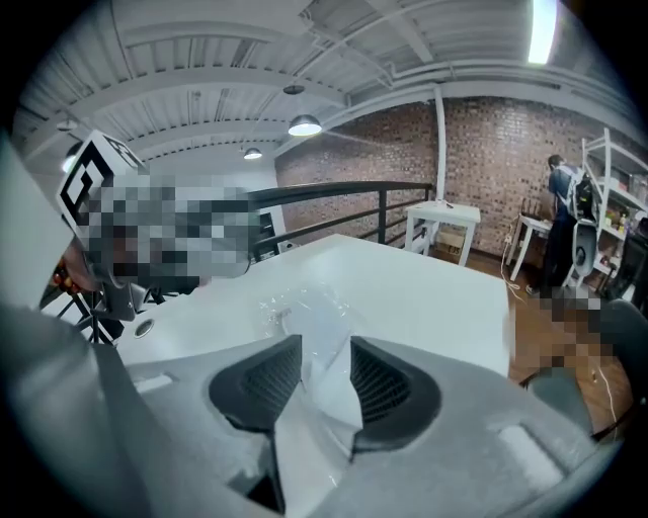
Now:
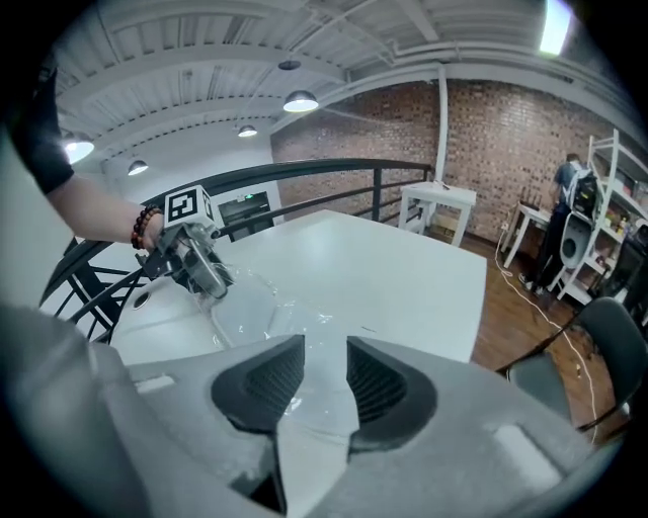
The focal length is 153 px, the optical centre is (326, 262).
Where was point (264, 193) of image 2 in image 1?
[268, 215]
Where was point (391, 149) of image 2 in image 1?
[392, 170]
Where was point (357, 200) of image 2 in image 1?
[361, 222]
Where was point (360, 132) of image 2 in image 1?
[362, 154]
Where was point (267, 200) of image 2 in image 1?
[271, 223]
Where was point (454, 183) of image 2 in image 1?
[455, 200]
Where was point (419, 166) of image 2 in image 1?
[421, 185]
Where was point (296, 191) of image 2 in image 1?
[299, 212]
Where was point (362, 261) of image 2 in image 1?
[387, 292]
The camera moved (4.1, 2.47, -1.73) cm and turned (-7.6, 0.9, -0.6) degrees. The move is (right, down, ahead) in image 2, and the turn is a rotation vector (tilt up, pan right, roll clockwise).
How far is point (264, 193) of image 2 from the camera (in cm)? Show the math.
Match in image 1: (268, 215)
Lens distortion: small
With the camera's turn undone = (268, 215) rotated by (7.6, -0.9, 0.6) degrees = (263, 191)
Shift in y = 191 - 193 = -2 px, too small to triangulate
Depth by eye ~ 552.0 cm
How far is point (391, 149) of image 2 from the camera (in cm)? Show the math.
Match in image 1: (392, 170)
Lens distortion: too large to triangulate
Depth by eye ~ 221.8 cm
